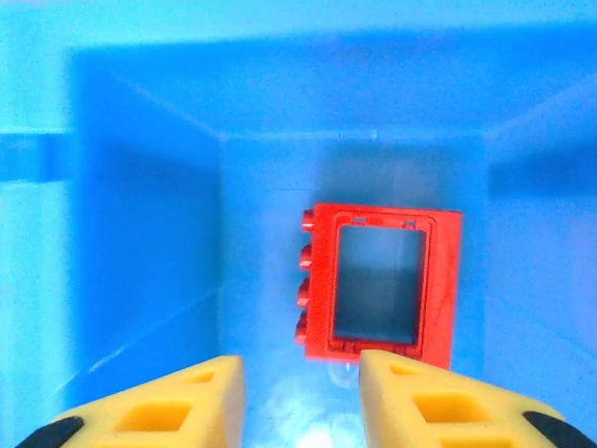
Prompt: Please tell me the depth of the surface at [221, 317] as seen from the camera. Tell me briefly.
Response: It's 20.1 centimetres away.

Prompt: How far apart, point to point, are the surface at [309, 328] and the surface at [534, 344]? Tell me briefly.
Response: Best guess: 8.1 centimetres.

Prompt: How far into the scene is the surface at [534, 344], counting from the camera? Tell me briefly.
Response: About 14.0 centimetres from the camera.

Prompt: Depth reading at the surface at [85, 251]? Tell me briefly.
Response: 9.9 centimetres.

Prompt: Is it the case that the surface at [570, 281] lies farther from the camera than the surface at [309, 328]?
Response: nope

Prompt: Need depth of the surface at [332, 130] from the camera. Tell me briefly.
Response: 18.2 centimetres or so.

